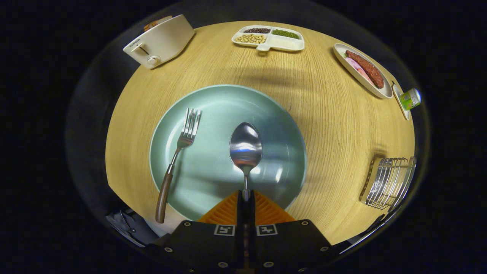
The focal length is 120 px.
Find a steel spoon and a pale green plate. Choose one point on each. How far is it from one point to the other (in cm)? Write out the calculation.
Steel spoon: pixel (245, 144), depth ≈ 15.6 cm
Pale green plate: pixel (208, 178), depth ≈ 16.7 cm
Offset in the image plane ≈ 7.8 cm
Depth offset = 16.7 - 15.6 = 1.1 cm
Distance = sqrt(offset in the image plane^2 + depth offset^2) = sqrt(7.8^2 + 1.1^2) = 7.9 cm
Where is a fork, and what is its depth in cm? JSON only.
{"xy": [193, 113], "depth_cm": 17.0}
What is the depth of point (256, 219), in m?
0.082
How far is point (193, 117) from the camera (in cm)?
17.1
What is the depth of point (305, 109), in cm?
17.0
